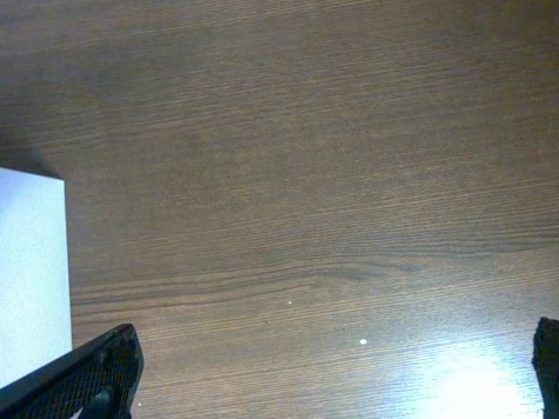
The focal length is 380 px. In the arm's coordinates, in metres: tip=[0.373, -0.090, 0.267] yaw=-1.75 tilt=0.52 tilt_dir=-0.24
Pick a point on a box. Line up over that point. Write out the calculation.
Box: pixel (25, 247)
Spot straight below the gripper: (315, 267)
Gap right in the image ≈ -0.238 m
Gap up in the image ≈ 0.018 m
Image right, in the arm's axes = (cos(yaw), sin(yaw)) = (cos(-1.75), sin(-1.75)) = (-0.178, -0.984)
Image up, in the arm's axes = (-sin(yaw), cos(yaw)) = (0.984, -0.178)
Move = gap right * image right + gap up * image up = -0.238 * (-0.178, -0.984) + 0.018 * (0.984, -0.178) = (0.060, 0.231) m
Goal = tip + move = (0.373, -0.090) + (0.060, 0.231) = (0.433, 0.141) m
Length of the move = sqrt(0.060^2 + 0.231^2) = 0.239 m
Lined up before the move (within 0.02 m)? 0.239 >= 0.02, so no
